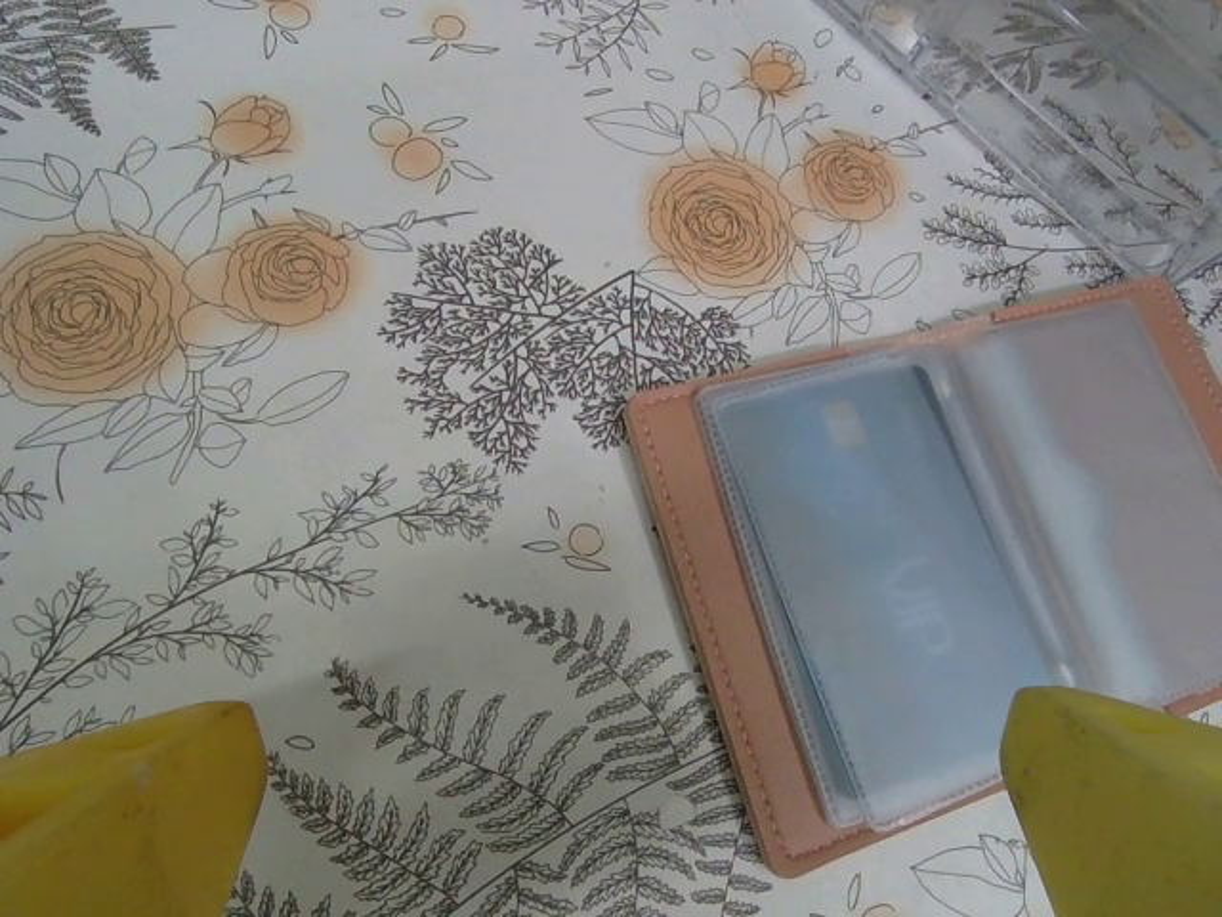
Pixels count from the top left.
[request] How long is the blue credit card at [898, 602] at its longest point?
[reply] 3.8 in
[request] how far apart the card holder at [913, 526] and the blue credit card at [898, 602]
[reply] 0.7 in
